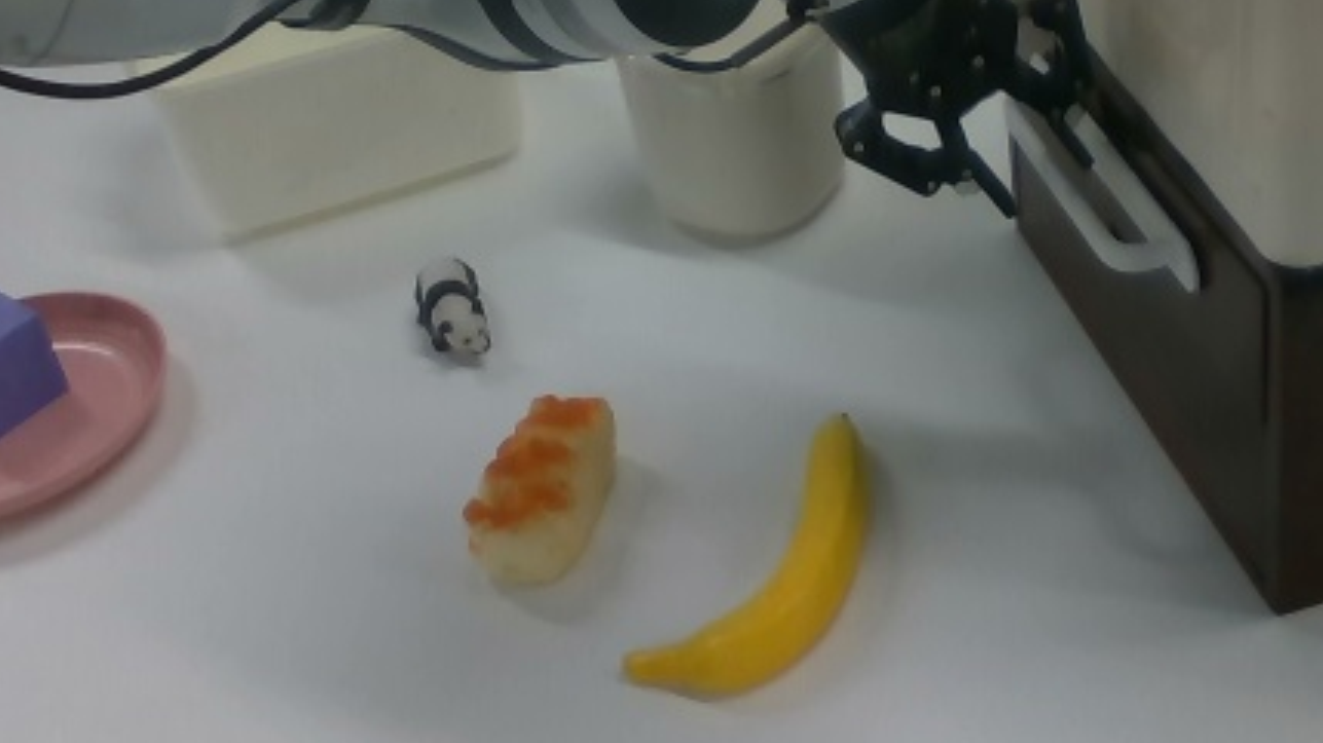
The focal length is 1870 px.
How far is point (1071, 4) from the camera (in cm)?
89.8
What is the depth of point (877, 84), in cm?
90.6
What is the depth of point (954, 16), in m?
0.865
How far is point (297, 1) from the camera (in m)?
0.746
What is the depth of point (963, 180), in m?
0.944
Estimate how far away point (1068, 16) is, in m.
0.902
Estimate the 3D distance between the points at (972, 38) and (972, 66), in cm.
1.3
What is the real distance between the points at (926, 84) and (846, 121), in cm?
5.1
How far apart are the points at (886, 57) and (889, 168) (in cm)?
8.1
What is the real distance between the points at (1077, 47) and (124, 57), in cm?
47.3
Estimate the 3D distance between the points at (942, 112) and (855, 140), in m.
0.045
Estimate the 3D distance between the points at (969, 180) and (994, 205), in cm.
2.7
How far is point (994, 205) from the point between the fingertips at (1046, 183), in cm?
3.1
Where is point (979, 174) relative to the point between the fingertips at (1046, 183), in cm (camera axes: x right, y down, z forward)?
-3.8, -0.5, -2.1
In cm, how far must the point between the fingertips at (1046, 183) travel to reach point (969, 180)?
5.0
